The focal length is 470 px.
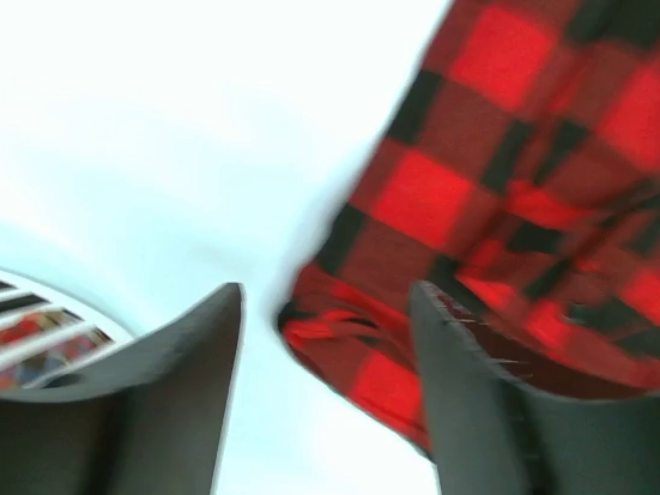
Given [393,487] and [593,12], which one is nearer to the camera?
[593,12]

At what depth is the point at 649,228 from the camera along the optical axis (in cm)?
23.0

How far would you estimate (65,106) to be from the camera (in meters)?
0.278

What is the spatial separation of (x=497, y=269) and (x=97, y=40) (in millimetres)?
261

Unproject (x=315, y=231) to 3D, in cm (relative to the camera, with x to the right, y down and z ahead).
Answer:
(-0.8, -1.0, 26.5)

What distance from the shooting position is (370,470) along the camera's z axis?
0.287 meters

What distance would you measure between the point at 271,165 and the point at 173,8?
104 mm

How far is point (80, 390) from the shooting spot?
0.067 m

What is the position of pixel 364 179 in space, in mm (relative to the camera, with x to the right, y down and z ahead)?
(19, -37, 249)

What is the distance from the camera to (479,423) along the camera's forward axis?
0.082m

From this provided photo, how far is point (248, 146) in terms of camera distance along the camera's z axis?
263mm

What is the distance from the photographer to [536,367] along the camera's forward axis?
81mm

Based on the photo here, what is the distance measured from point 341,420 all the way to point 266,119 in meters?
0.183

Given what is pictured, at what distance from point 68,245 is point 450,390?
0.272 meters

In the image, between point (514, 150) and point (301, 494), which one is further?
point (301, 494)

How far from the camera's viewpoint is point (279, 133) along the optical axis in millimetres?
259

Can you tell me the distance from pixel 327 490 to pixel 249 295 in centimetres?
13.3

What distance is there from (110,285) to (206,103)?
0.422 ft

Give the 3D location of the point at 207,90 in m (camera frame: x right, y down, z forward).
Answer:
(-0.069, -0.090, 0.262)

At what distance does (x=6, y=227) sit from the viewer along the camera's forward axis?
29.7cm

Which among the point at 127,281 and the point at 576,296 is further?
the point at 127,281
